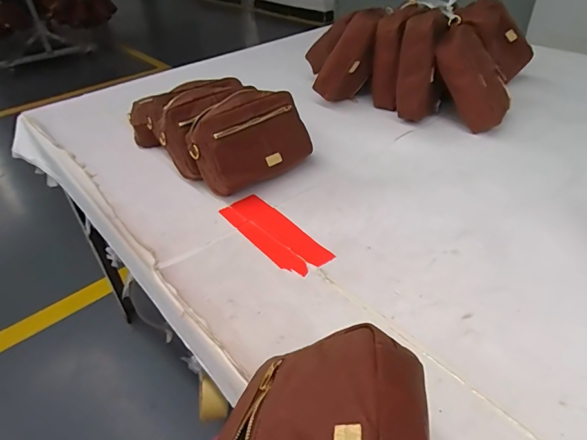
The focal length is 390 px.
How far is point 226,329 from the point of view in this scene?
43.2cm

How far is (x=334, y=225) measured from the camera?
56.7 cm

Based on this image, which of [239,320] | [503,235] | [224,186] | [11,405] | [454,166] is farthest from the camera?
[11,405]

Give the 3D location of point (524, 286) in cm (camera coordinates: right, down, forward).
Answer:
(27.4, 7.9, 46.3)

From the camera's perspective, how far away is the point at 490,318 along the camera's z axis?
17.01 inches

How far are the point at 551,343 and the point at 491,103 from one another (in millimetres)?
514

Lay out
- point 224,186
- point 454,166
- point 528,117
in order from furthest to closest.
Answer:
point 528,117
point 454,166
point 224,186

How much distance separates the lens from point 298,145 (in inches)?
26.10

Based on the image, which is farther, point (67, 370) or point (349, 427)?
point (67, 370)

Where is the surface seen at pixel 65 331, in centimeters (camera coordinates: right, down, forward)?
(-84.6, 41.5, 145.6)

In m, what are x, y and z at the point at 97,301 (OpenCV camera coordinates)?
(-0.750, 0.312, 1.499)

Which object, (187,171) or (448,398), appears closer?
(448,398)

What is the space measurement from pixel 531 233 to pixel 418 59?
0.399 meters

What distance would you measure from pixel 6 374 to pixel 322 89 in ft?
4.788

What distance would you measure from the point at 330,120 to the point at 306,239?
345mm

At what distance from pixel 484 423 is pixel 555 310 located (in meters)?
0.174

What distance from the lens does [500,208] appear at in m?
0.598

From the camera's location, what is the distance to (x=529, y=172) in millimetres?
693

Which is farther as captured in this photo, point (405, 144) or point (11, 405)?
point (11, 405)

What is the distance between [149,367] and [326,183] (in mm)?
1169

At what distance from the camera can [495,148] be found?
2.467 feet

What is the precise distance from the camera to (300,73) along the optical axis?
54.85 inches

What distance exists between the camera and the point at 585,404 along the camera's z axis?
36.0 centimetres
